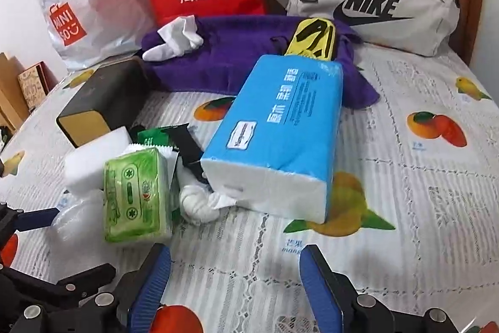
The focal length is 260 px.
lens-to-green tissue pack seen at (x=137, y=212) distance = 18.9 centimetres
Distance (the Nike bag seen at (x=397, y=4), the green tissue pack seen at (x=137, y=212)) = 47.6 centimetres
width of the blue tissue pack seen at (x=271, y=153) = 8.5 centimetres
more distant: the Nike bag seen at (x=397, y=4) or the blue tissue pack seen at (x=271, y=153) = The Nike bag
